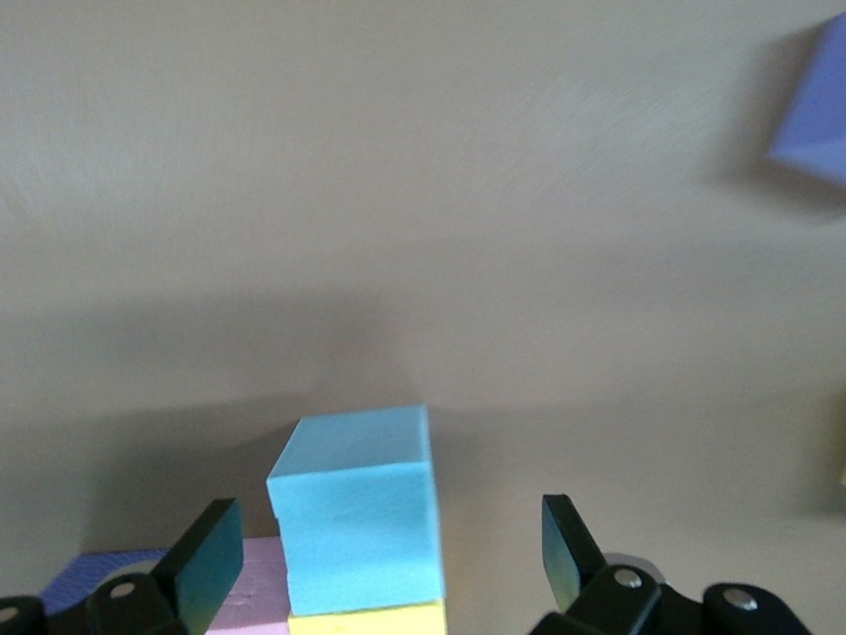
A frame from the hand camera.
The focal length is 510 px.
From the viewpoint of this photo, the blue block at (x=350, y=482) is 18.6 cm away.
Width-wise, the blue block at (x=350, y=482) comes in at 5.9 cm.
